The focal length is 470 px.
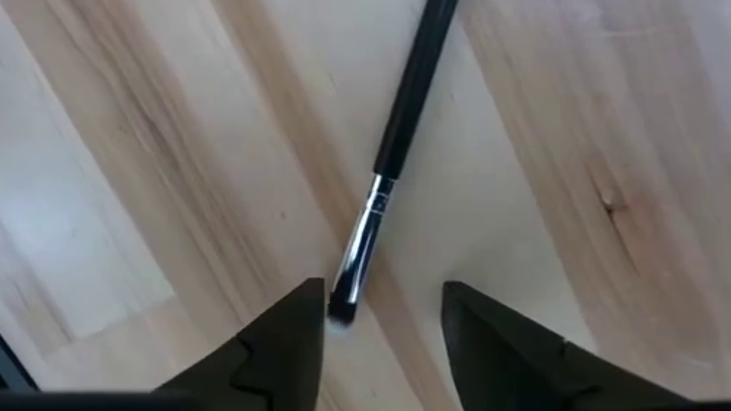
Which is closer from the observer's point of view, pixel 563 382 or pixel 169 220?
pixel 563 382

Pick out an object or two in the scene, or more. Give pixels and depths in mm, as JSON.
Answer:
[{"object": "brush", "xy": [396, 144], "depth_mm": 97}]

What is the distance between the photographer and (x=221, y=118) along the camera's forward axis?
100 millimetres

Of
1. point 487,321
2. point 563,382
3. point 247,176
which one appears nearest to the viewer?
point 563,382

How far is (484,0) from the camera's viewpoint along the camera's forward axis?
9.1 cm

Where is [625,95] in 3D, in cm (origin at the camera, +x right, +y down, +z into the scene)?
(5.0, -2.1, 9.3)

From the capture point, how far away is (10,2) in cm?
9.7

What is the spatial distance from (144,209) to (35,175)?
2.8 centimetres

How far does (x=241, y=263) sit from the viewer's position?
10.9 centimetres

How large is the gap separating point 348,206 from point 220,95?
0.036 meters

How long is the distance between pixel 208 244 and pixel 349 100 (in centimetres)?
4.6

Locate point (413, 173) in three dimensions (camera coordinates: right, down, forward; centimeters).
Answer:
(1.0, -0.7, 10.0)

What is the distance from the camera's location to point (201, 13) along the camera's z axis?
9.5cm

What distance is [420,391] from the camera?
0.114 meters

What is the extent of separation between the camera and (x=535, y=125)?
9.6 cm

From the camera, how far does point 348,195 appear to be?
4.04 inches

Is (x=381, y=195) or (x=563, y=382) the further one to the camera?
(x=381, y=195)

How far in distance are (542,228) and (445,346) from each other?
0.109 ft
